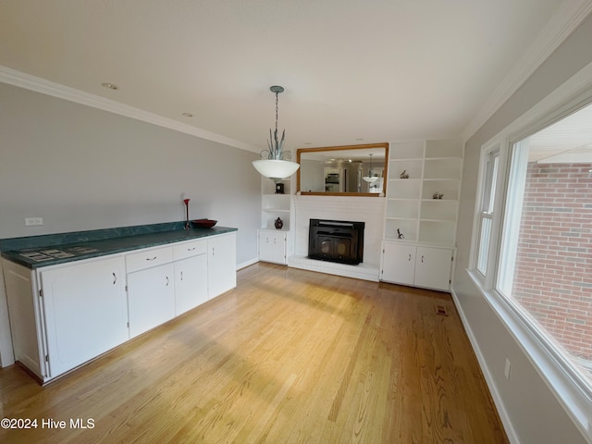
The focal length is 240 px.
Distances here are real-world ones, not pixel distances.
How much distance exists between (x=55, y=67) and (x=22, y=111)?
545 mm

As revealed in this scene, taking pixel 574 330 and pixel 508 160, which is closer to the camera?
pixel 574 330

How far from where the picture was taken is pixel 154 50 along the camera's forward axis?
1.63 m

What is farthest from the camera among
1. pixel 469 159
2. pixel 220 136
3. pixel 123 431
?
pixel 220 136

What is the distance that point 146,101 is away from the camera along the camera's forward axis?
2.54m

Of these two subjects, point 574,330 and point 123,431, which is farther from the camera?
point 123,431

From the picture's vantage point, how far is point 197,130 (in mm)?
3564

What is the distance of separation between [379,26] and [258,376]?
2558 mm

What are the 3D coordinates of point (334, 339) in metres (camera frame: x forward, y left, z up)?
(2.54, -0.40, -1.23)

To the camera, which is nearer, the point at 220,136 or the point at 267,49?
the point at 267,49

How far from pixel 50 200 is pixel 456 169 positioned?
513 centimetres

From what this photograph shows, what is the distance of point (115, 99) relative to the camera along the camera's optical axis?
2502 millimetres

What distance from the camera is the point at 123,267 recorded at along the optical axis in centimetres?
227

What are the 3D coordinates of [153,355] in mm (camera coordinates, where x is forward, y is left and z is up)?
(2205, 1298, -1214)

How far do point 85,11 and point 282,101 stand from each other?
4.98ft

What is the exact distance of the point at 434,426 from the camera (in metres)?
1.58

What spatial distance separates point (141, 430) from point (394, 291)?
345cm

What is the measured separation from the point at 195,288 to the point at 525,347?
308cm

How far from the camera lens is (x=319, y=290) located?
379cm

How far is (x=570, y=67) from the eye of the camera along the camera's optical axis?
3.93ft

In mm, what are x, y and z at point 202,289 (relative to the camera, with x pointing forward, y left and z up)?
(3156, 1221, -884)

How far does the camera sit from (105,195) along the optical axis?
2.63 meters

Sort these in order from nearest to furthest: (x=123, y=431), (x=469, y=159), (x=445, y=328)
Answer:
(x=123, y=431), (x=445, y=328), (x=469, y=159)
